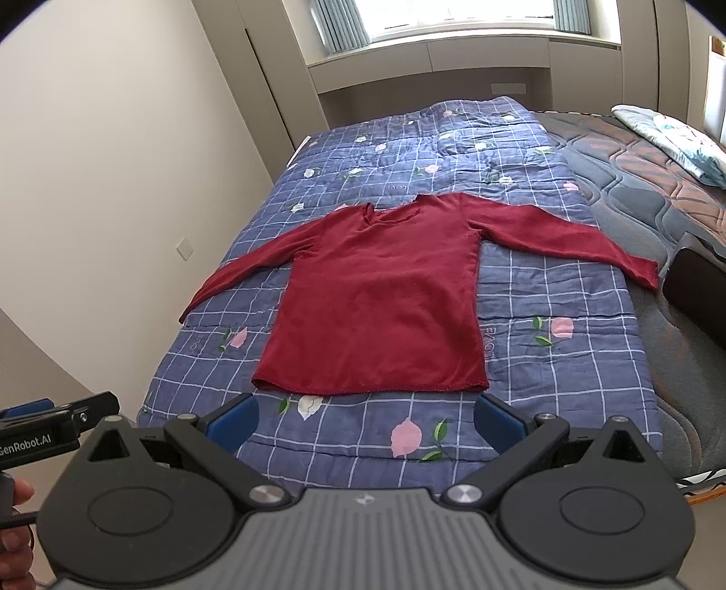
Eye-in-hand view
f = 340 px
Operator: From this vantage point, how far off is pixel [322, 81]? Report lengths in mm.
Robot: Close to 1589 mm.
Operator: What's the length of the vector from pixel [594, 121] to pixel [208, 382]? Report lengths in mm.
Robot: The distance is about 1601 mm.
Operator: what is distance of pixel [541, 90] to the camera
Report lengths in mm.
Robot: 1496 mm, roughly.
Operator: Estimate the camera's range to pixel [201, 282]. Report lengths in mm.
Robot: Looks like 1630 mm.
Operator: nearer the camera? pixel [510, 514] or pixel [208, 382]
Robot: Pixel [510, 514] is nearer.
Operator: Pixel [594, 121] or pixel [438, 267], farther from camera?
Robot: pixel [594, 121]
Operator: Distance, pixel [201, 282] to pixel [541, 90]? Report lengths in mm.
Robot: approx 2266 mm
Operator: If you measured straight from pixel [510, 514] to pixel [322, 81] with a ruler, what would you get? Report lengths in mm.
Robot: It's about 2089 mm.
